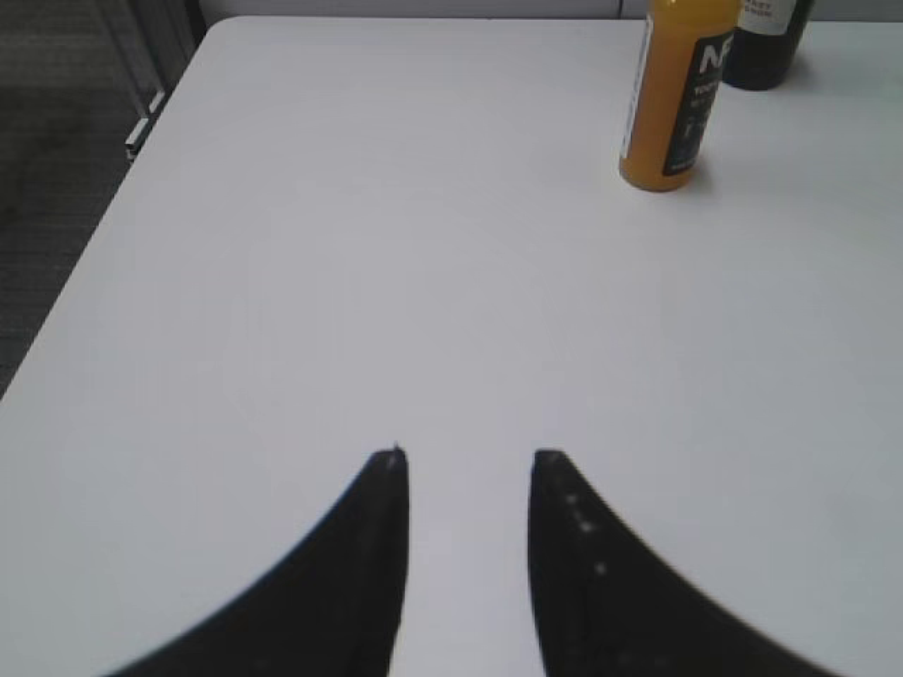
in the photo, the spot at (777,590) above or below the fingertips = Below
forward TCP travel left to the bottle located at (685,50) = 0.310 metres
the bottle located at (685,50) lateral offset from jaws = 0.122 metres right
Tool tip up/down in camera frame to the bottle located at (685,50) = Up
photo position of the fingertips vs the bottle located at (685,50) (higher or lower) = Lower
